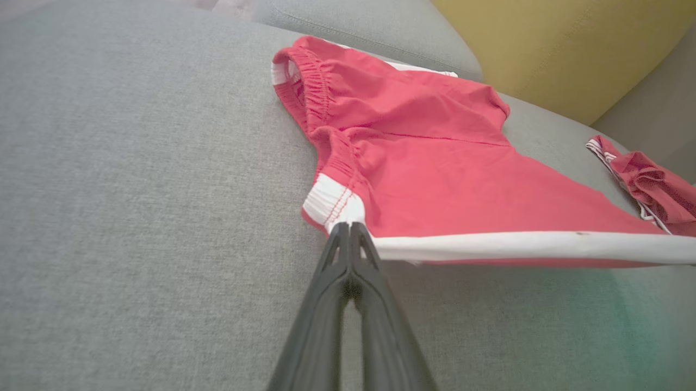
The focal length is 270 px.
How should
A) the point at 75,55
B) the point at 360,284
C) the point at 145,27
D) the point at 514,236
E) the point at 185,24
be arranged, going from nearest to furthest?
the point at 360,284 < the point at 514,236 < the point at 75,55 < the point at 145,27 < the point at 185,24

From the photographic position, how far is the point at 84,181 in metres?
0.154

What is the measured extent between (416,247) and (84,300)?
16.4 cm

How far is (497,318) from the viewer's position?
19.0 centimetres

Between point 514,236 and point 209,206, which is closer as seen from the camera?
point 514,236

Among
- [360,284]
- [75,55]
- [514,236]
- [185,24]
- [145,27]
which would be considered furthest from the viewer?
[185,24]

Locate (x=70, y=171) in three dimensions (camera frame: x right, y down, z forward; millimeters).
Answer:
(-169, -22, 155)

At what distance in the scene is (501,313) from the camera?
193mm

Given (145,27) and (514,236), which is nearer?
(514,236)

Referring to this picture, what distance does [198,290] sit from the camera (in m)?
0.144

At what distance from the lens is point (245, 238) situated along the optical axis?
6.47 inches

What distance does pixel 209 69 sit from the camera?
9.68 inches

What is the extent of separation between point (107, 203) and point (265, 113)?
131mm

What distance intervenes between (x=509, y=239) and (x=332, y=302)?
0.099 m

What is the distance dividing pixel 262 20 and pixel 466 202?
21.99 inches

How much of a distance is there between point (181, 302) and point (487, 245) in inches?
6.22

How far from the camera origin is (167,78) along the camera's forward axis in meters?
0.223

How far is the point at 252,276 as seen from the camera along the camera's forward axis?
0.510 feet

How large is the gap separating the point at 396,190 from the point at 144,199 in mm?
167

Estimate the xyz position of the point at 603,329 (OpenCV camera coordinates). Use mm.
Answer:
(220, 106, 217)

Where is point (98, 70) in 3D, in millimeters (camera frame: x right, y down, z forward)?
(-207, -114, 210)

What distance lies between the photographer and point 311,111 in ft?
0.635

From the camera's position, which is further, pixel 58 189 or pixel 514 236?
pixel 58 189
